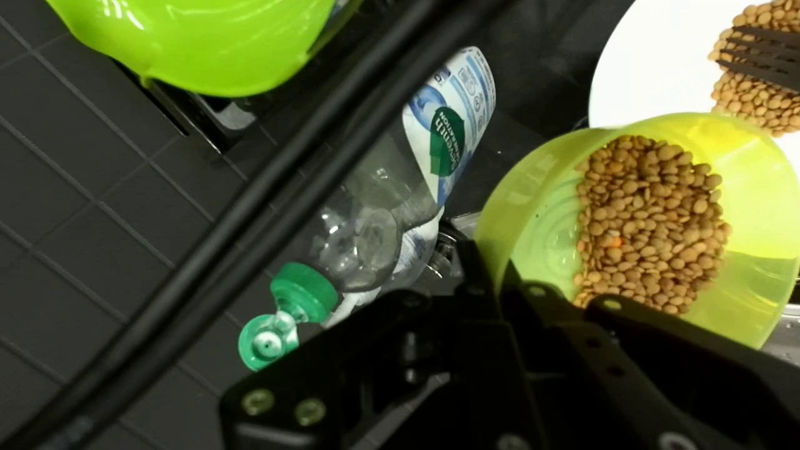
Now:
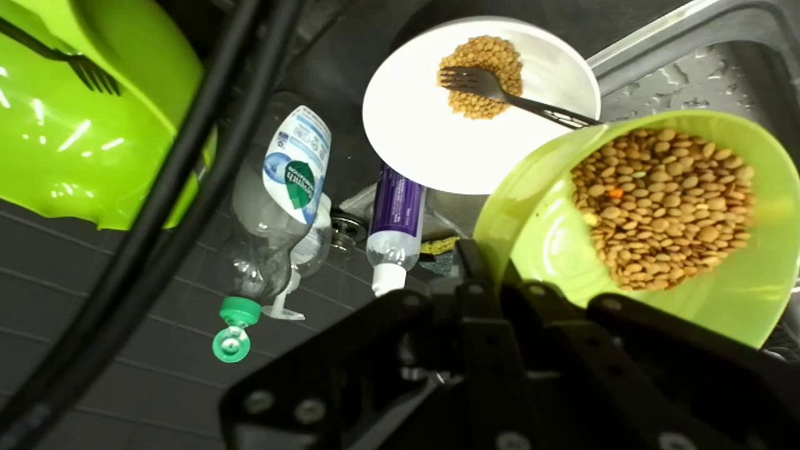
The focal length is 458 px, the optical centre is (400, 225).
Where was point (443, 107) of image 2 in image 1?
[705, 93]
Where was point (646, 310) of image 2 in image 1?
on the gripper
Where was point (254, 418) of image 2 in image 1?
on the gripper
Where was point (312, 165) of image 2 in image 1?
[467, 127]
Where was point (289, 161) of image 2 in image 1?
[442, 104]
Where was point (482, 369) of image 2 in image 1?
on the gripper
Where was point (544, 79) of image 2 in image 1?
out of view
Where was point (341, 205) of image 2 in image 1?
[455, 219]
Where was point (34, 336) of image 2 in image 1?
[20, 236]
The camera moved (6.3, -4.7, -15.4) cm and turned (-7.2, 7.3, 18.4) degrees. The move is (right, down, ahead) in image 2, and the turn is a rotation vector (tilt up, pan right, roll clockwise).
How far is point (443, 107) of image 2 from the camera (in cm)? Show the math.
Same point in image 1: (705, 93)
Lens distortion: small
Without the rotation = (705, 93) rotated by (7.2, -7.3, -18.4) degrees = (578, -41)
Parallax in y = -41 - 107 = -148 px
Pixels from centre = -41 - 225 = -266 px
Depth = (focal length · move down - pixels from centre · move ahead) / parallax = (458 · (-4.7) - (-266) · (-15.4)) / (-148) = (-2152.6 - 4096.4) / (-148) = -6249 / (-148) = 42.2 cm
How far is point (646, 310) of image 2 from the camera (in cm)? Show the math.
Same point in image 1: it moves with the camera, so can't triangulate
Estimated depth ≈ 11.9 cm
